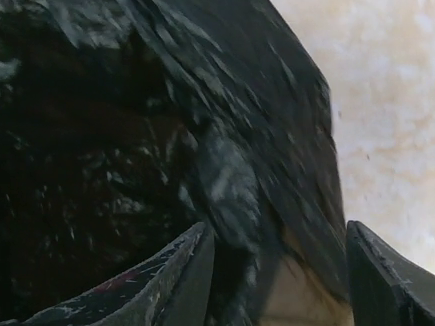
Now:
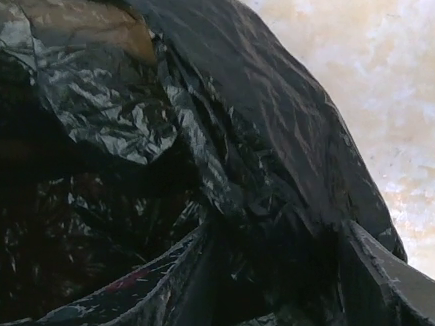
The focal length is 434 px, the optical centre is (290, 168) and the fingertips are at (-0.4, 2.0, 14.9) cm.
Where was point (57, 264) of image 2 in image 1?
[107, 236]
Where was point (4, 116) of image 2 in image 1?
[39, 65]
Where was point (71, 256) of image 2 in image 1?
[117, 231]
